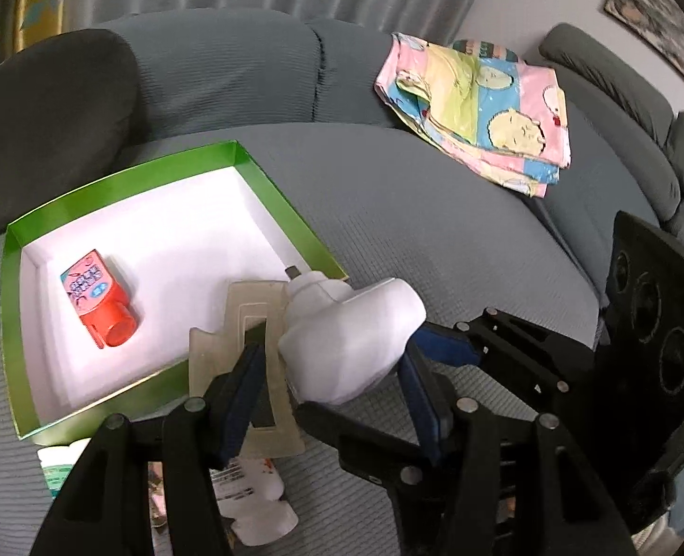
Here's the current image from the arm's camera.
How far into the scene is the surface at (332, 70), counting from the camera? 0.407 meters
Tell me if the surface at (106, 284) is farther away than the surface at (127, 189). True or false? false
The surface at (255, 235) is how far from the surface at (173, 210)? 0.084 meters
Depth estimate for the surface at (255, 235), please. 0.252 meters
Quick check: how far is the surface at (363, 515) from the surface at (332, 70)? 0.583 meters
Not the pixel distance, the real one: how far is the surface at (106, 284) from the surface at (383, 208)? 0.314 meters
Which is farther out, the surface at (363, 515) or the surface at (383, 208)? the surface at (383, 208)
